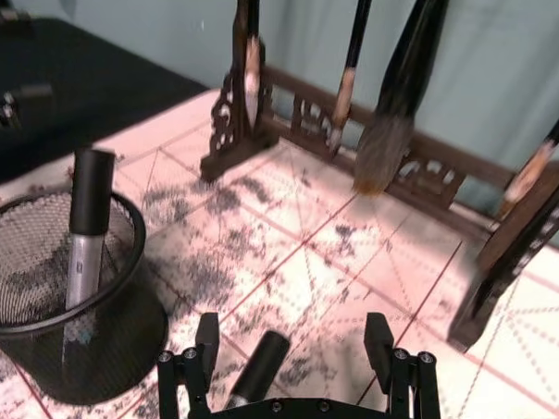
Query: Checking: how far is the marker cap at pixel column 257, row 367 from my camera right now in cm?
Result: approx. 21.5 centimetres
Query: Depth estimate for point column 251, row 232, please. (Unit: cm)
Result: approx. 30.9 centimetres
Query: The marker cap at pixel column 257, row 367 to the pen holder at pixel column 28, row 264, how far in cm?
Result: approx. 17.5 centimetres
Query: whats closer to the camera the pen holder at pixel column 28, row 264 or point column 86, row 117
Result: the pen holder at pixel column 28, row 264
Query: Quick one: depth of point column 230, row 165 in cm?
Result: approx. 36.0 centimetres
Query: Need depth of point column 374, row 386 from the camera. (Unit: cm)
Result: approx. 22.6 centimetres
Query: Work out which of point column 463, row 311 and point column 379, row 132 is closer to the camera.
Result: point column 379, row 132
